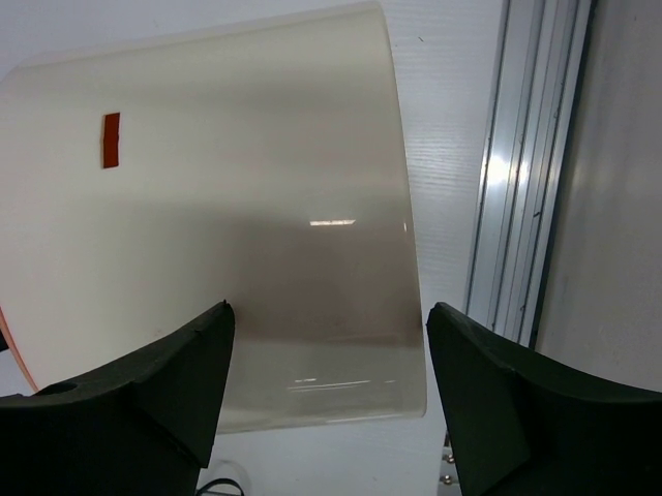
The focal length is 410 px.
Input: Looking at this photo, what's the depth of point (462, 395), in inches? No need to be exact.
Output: 4
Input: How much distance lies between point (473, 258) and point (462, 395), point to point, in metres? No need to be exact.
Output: 0.31
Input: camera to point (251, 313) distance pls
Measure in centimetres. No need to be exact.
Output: 15
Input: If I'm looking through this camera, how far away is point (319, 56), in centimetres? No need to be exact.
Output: 15
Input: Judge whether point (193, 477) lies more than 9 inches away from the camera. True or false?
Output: False.
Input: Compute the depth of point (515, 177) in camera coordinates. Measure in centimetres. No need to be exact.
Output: 39
